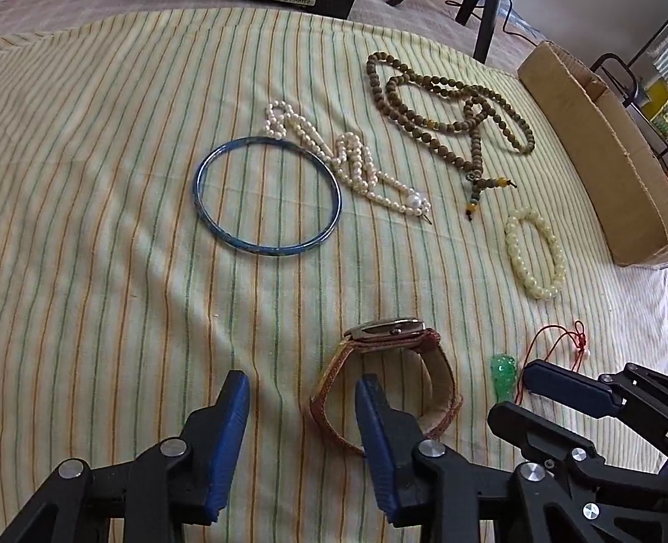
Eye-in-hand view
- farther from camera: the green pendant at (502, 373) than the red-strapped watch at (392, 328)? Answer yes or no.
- yes
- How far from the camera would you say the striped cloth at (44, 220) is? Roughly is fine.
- Around 12 cm.
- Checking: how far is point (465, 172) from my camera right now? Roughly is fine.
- That's 21 cm.
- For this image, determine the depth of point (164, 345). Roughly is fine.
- Approximately 12 cm.
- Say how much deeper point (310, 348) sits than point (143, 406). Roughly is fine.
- Approximately 3 cm.
